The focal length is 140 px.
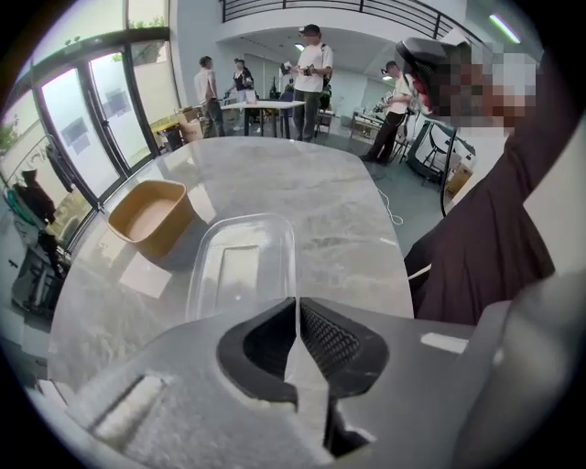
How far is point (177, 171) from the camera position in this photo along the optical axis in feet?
0.93

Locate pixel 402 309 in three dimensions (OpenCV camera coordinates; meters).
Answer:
(0.140, 0.102, 0.138)

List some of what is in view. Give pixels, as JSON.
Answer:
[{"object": "brown paper tray", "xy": [149, 214]}]

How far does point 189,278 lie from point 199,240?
0.187ft

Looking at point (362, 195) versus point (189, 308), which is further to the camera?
point (362, 195)

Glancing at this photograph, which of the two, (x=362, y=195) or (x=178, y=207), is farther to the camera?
(x=362, y=195)

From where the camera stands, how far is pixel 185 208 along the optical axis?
0.17m

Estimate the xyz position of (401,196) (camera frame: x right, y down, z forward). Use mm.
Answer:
(1506, -483, 1639)

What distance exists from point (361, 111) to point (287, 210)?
5.31 metres

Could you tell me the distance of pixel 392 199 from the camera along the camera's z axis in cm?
157.4

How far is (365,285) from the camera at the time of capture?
0.517ft

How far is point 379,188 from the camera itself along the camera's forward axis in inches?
66.48

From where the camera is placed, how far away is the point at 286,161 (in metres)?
0.33

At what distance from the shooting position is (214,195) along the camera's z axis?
234mm

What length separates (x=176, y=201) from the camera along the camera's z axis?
0.21 m

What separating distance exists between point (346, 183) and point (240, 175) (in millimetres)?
233

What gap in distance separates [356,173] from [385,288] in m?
0.28

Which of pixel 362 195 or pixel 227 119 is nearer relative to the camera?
pixel 362 195
